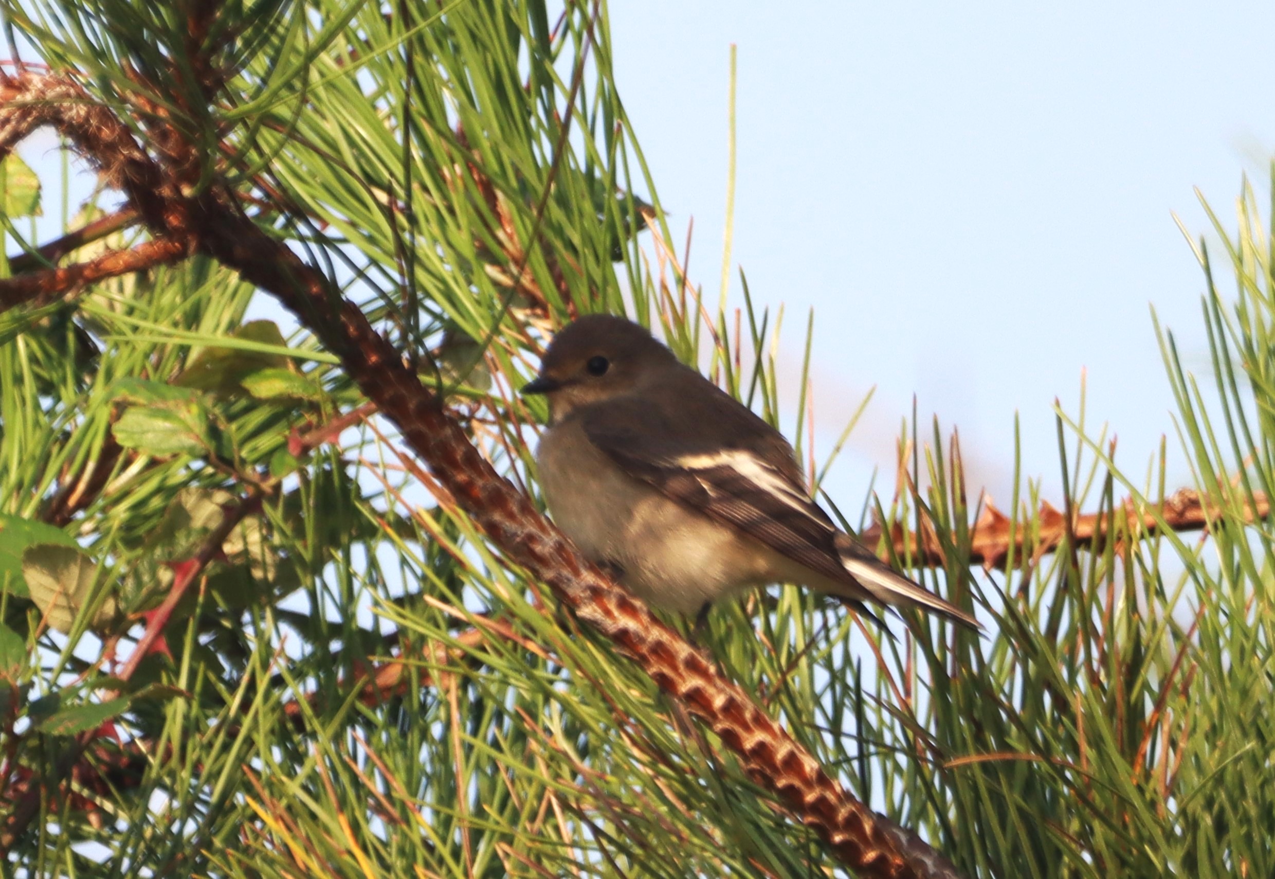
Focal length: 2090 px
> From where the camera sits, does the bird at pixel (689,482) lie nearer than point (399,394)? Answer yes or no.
no
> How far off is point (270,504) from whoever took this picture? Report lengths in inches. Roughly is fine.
roughly 16 inches
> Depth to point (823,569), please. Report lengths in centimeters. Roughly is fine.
roughly 44 centimeters
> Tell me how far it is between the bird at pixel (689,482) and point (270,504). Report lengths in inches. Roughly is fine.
roughly 6 inches
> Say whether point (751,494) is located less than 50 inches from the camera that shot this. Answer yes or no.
yes
